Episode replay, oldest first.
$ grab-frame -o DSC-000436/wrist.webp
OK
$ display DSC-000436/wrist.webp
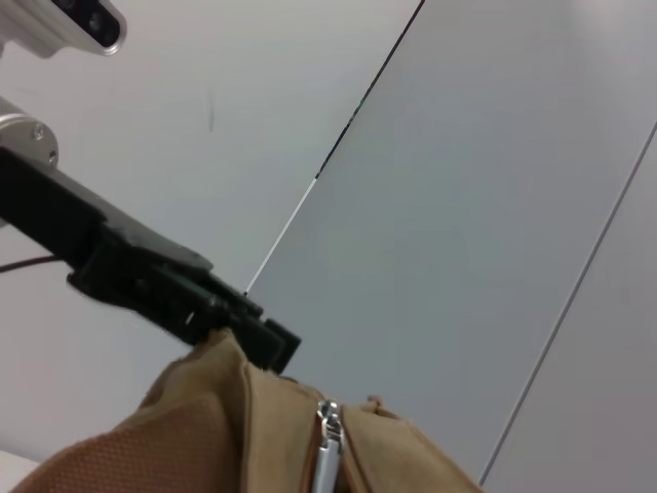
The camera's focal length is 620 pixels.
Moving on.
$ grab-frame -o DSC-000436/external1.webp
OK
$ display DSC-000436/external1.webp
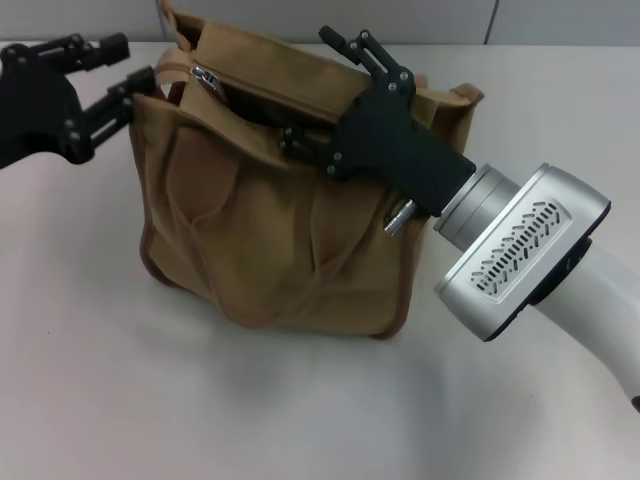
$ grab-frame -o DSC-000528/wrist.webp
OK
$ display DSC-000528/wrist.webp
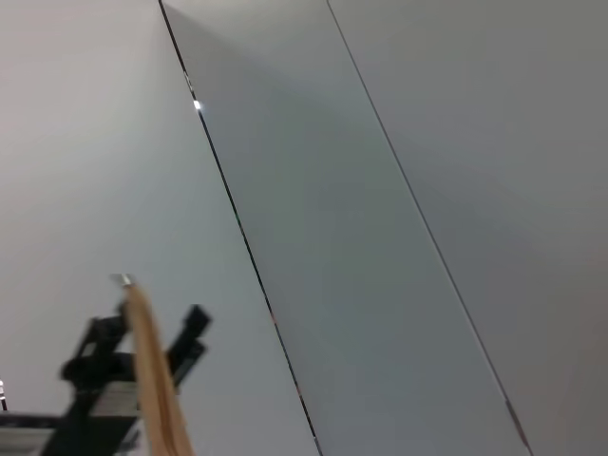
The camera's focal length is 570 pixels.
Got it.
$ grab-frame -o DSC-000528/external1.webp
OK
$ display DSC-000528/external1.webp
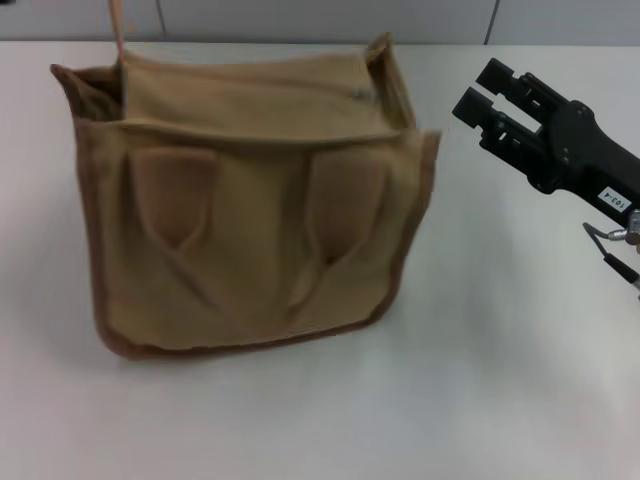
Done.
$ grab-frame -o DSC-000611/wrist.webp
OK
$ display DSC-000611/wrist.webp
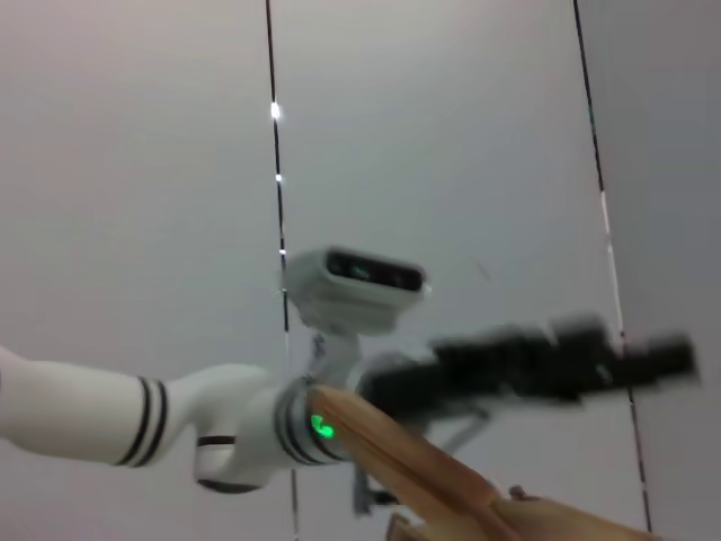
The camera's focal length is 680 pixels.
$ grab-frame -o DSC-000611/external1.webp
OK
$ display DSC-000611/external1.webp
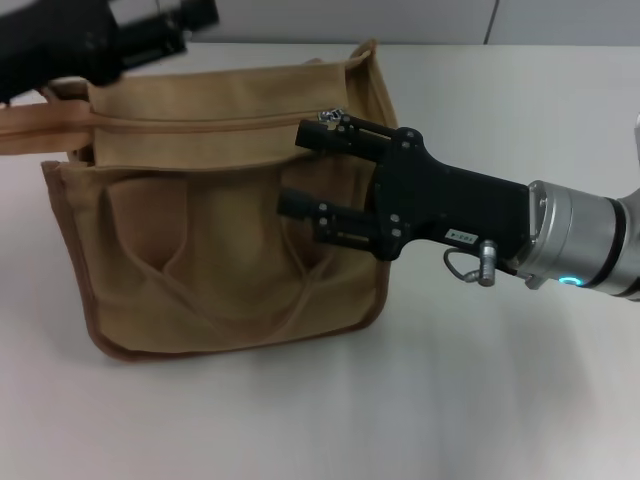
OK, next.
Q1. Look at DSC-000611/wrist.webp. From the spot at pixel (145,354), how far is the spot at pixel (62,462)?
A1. 5.4 inches

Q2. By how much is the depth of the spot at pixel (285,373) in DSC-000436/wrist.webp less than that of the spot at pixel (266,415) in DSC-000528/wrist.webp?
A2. 7.9 inches

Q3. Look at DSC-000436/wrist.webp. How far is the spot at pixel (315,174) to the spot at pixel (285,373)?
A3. 11.1 inches

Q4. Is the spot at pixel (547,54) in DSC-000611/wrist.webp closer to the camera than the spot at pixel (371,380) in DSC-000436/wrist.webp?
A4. no

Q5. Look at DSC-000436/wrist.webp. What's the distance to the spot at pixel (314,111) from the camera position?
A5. 32.4 inches

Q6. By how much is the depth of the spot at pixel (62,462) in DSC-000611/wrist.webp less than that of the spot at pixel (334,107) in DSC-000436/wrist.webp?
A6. 4.7 inches

